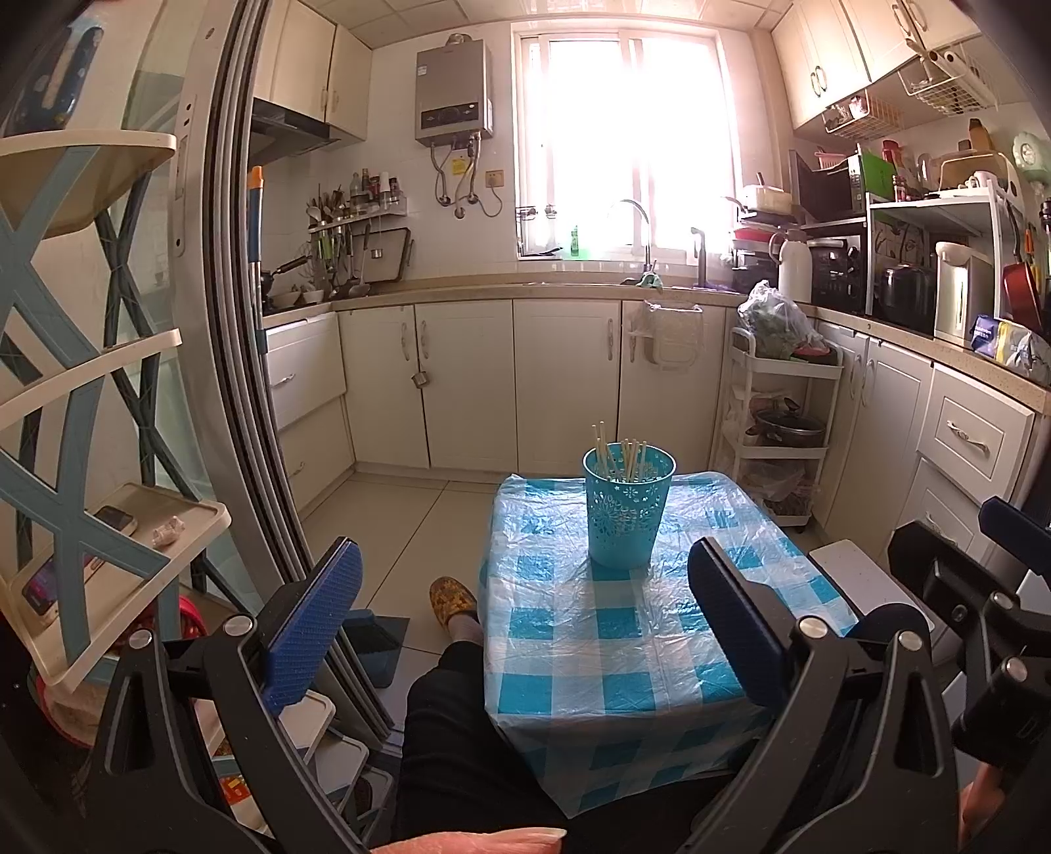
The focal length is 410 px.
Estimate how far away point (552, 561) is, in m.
0.58
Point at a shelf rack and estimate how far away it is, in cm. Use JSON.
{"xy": [739, 342], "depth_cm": 111.8}
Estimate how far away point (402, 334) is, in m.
1.43
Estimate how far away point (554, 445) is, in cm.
149.9
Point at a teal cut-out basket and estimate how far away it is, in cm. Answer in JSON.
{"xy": [625, 514], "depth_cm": 51.4}
